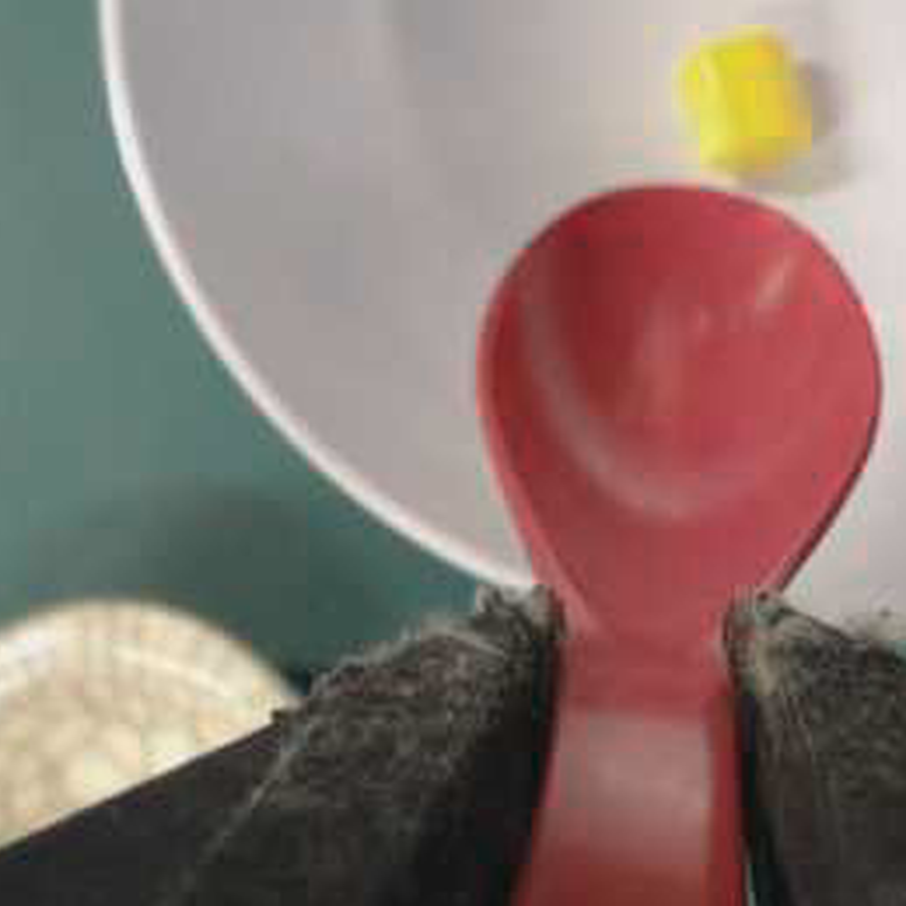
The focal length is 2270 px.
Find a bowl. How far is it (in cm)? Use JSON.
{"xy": [285, 215], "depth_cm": 26.6}
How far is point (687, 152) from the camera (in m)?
0.301
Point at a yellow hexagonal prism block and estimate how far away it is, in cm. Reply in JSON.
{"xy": [743, 99], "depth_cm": 29.0}
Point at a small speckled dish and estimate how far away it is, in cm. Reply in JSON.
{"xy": [54, 718], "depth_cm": 29.0}
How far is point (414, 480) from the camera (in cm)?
24.9
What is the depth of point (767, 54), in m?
0.291
